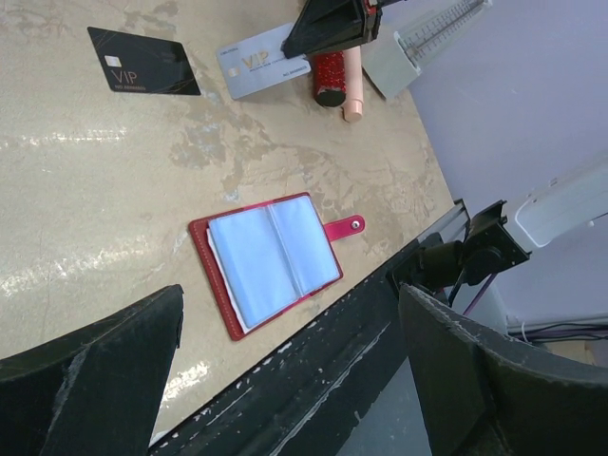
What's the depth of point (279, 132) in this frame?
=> Estimated at 0.413 metres.
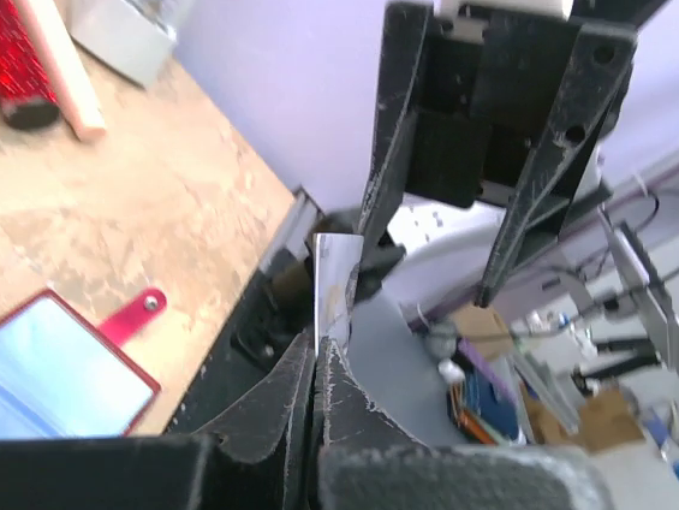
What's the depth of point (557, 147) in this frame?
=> Estimated at 0.199 metres.
